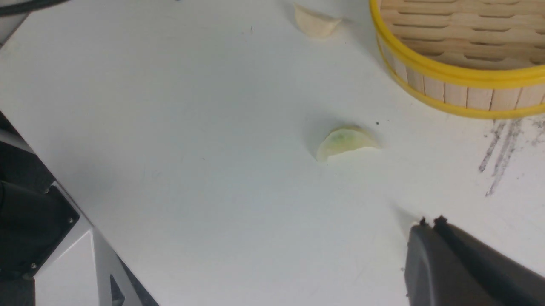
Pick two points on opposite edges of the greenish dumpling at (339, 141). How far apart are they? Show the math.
Real size ~ 5.3 cm
Edges: (318, 147), (371, 134)
Apparent size = sqrt((371 - 318)**2 + (147 - 134)**2) = 55 px
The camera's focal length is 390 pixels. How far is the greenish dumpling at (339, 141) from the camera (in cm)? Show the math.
Depth = focal length * real size / apparent size = 390 * 5.3 / 55 = 37.6 cm
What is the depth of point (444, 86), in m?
0.323
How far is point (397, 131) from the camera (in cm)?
37.1
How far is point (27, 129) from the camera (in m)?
0.600
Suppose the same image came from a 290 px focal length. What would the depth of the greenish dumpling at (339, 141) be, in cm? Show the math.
Depth = focal length * real size / apparent size = 290 * 5.3 / 55 = 27.9 cm
